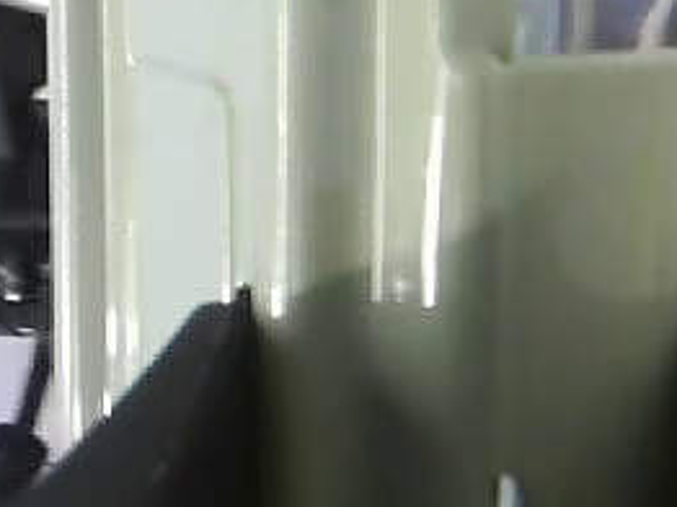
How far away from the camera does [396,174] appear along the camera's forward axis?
10.2cm

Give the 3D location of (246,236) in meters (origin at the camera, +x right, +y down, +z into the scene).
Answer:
(-0.008, -0.002, 0.119)

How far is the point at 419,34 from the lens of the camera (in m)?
0.099

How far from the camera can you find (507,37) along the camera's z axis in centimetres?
9.8

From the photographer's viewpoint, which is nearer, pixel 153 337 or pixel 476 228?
pixel 476 228

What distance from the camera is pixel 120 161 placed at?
0.149m

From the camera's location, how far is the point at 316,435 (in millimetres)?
110

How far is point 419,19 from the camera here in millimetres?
99

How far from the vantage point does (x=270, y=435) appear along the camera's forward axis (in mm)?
111

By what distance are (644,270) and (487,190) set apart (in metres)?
0.015

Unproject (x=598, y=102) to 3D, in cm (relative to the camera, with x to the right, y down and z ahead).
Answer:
(2.0, -1.2, 9.7)

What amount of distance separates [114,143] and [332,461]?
5.6 centimetres

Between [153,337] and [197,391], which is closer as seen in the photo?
[197,391]

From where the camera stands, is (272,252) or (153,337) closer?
(272,252)

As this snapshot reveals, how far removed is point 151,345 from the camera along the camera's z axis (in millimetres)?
148

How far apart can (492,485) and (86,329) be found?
7.1 cm

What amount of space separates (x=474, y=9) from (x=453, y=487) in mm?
38

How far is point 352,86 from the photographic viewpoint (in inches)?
4.12

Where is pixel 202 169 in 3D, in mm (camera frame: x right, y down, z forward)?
(-14, -9, 130)
